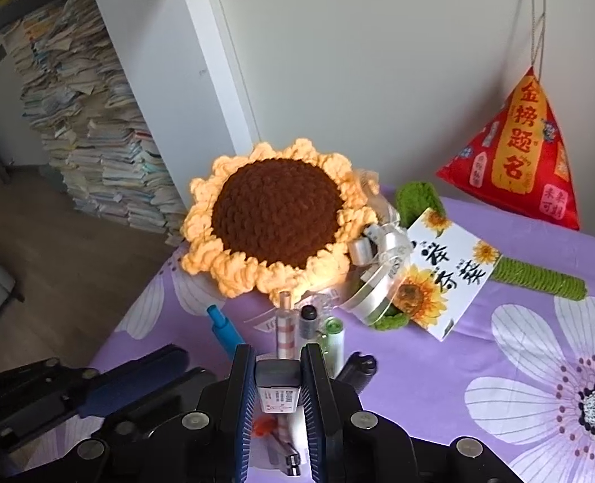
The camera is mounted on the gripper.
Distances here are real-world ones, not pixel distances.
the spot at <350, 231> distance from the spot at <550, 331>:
22 cm
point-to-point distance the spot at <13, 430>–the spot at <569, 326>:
41 cm
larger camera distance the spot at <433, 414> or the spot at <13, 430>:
the spot at <433, 414>
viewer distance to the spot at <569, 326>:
25 cm
